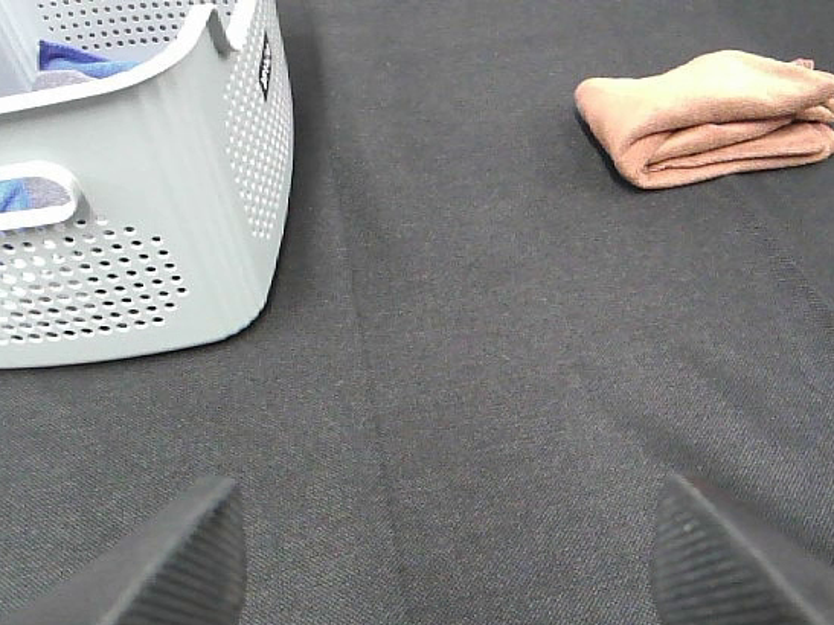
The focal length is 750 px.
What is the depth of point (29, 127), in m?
0.326
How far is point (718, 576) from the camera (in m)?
0.097
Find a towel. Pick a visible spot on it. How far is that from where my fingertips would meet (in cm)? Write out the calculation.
Where the fingertips would meet: pixel (446, 530), depth ≈ 12.1 cm
Towel: pixel (712, 115), depth ≈ 51.9 cm
Forward = object depth − fingertip depth = 51.9 − 12.1 = 39.8 cm
Right of the fingertips ≈ 18.2 cm
Down from the fingertips ≈ -18.0 cm
Distance = √(forward² + right² + down²) = √(39.8² + 18.2² + (-18.0)²) = 47.3 cm
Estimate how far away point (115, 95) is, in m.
0.324
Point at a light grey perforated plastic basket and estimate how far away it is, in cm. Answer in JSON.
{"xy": [131, 200], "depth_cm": 36.7}
